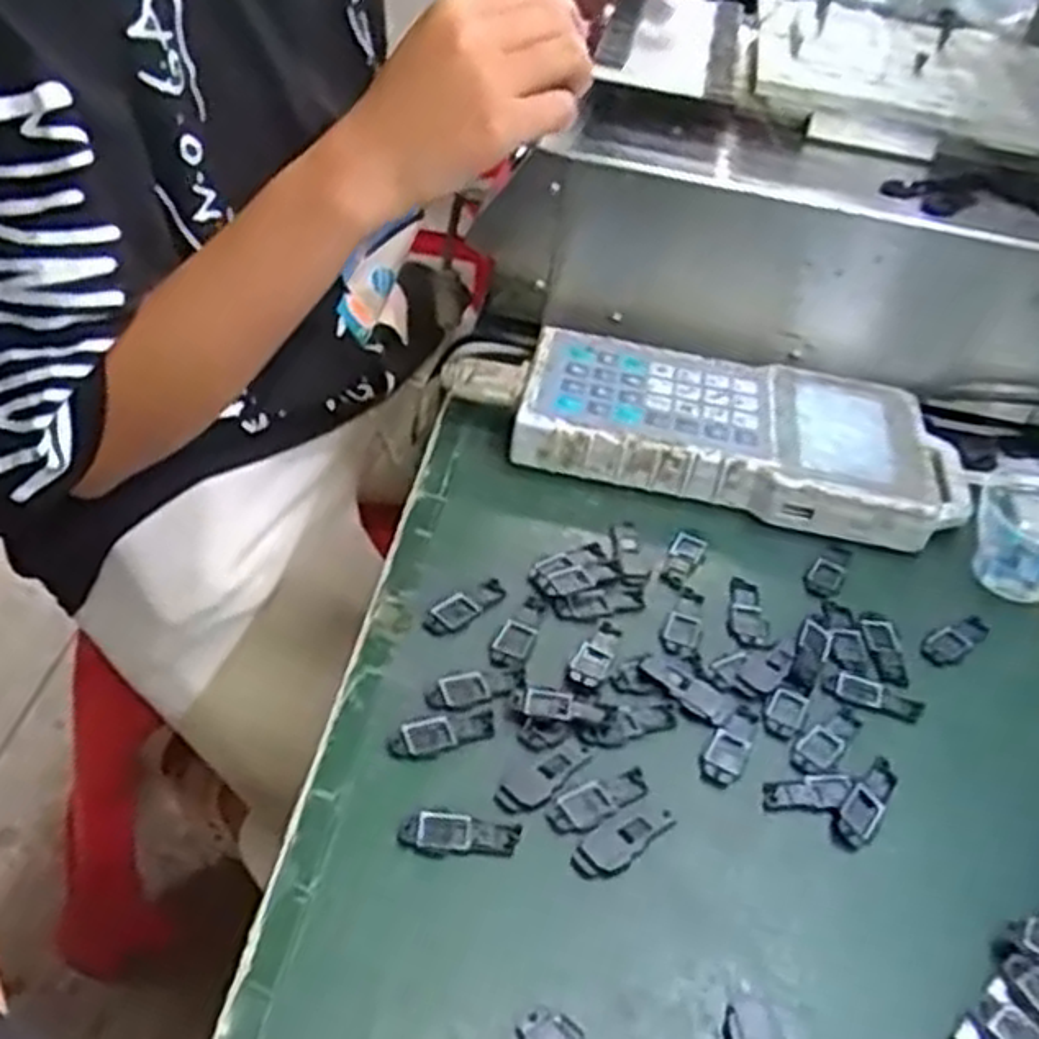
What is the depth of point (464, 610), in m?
0.44
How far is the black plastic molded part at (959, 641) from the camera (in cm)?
46.0
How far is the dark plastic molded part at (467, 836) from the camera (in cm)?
35.6
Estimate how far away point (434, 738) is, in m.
0.39
